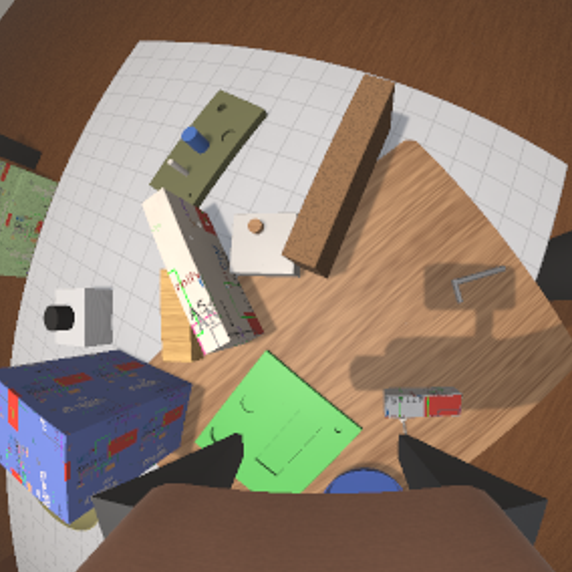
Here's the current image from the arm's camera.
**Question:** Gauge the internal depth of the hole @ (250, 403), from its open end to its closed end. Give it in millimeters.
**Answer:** 3

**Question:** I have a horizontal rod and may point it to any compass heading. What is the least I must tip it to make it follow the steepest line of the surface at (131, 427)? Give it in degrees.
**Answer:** 90

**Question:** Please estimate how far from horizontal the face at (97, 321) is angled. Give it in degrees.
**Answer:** 90

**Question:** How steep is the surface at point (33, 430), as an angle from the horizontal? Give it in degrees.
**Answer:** 0

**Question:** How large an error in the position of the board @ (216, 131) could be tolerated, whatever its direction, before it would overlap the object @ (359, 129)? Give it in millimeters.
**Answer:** 113

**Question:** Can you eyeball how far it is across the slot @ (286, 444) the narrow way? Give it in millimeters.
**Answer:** 31

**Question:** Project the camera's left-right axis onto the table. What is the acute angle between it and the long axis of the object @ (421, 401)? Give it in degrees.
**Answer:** 1

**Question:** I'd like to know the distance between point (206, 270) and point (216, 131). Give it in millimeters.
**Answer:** 187

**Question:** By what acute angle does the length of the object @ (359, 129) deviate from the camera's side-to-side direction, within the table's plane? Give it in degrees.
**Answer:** 67

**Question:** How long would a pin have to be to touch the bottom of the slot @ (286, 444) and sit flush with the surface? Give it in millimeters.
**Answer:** 5

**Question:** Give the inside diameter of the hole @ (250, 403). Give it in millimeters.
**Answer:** 21

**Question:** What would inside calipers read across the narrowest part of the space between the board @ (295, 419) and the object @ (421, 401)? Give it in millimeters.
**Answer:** 30

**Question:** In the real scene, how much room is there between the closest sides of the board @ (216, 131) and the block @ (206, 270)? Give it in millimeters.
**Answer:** 8

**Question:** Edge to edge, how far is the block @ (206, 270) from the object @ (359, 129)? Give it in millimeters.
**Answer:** 67

